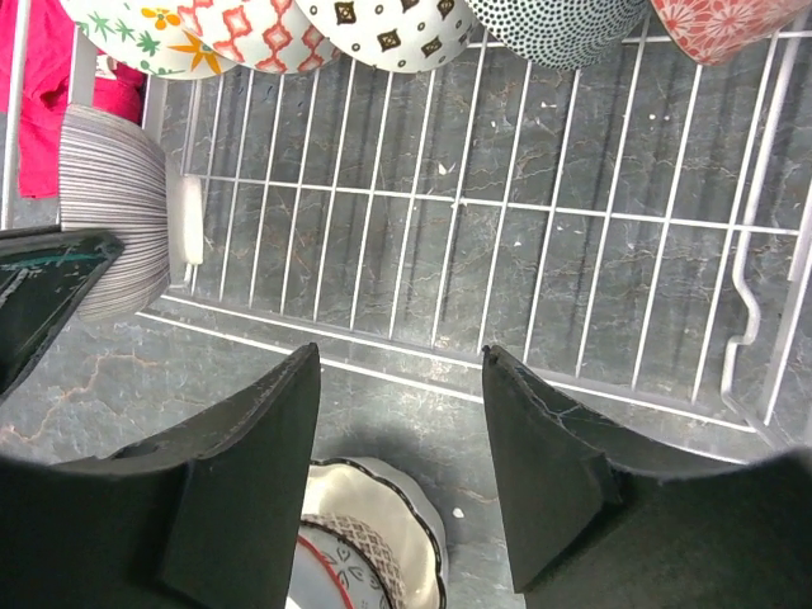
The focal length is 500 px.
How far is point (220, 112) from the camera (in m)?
0.394
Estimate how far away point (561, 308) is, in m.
0.296
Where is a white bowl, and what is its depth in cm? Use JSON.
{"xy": [390, 34], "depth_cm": 22.9}
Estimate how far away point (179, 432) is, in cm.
8.4
